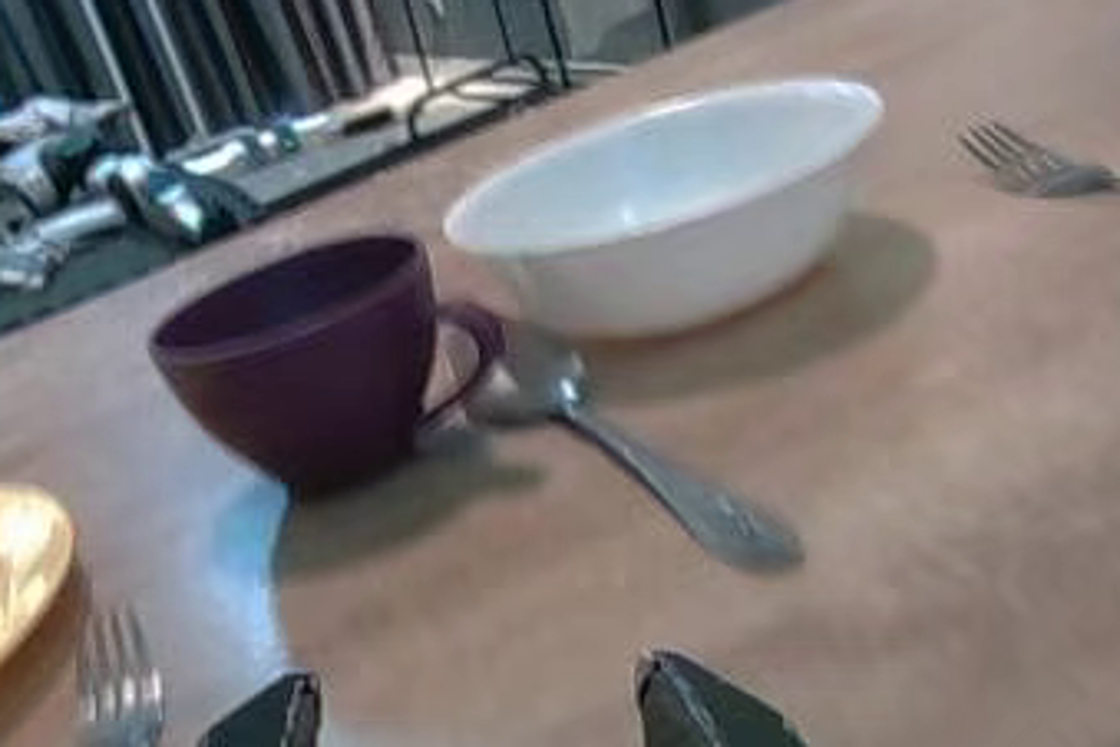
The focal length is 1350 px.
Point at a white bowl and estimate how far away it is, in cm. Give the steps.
Pixel: (665, 246)
Edges: (499, 274), (856, 154)
Span in pixels = √((856 − 499)² + (274 − 154)²) = 377 px
Physical span ≈ 12.1 cm
Depth = focal length × physical span / span in pixels = 1350 × 12.1 / 377 = 43.3 cm
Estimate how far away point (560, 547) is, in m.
0.359
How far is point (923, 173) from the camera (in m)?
0.511
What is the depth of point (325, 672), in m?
0.341
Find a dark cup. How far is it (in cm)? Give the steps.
Pixel: (298, 361)
Edges: (230, 449), (422, 249)
Span in pixels = √((422 − 230)² + (449 − 249)²) = 277 px
Physical span ≈ 8.7 cm
Depth = focal length × physical span / span in pixels = 1350 × 8.7 / 277 = 42.4 cm
